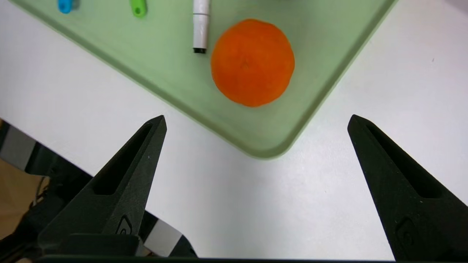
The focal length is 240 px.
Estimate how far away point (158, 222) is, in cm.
31.4
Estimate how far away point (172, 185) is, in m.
0.291
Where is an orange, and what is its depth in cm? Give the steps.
Position in the image: (252, 57)
Opposite edges: (238, 102), (266, 22)
Apparent size = √((266 - 238)² + (102 - 22)²) = 85 px
Physical size ≈ 6.7 cm
Distance from the camera = focal length × physical size / apparent size = 240 × 6.7 / 85 = 18.9 cm
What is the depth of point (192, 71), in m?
0.258
